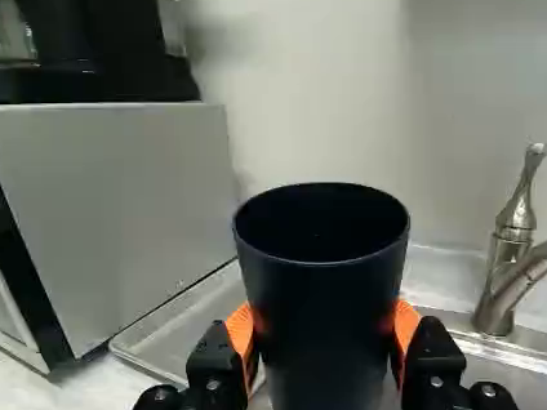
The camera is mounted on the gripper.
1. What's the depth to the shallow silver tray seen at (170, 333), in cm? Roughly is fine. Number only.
47
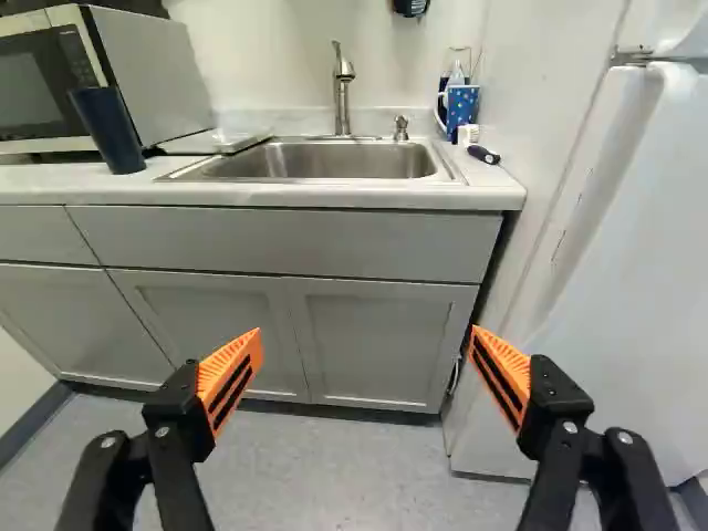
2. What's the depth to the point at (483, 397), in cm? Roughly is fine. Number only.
60
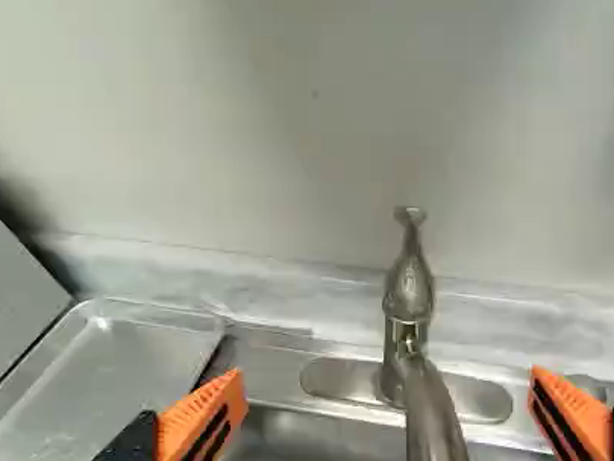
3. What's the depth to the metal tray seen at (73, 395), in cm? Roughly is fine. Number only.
48
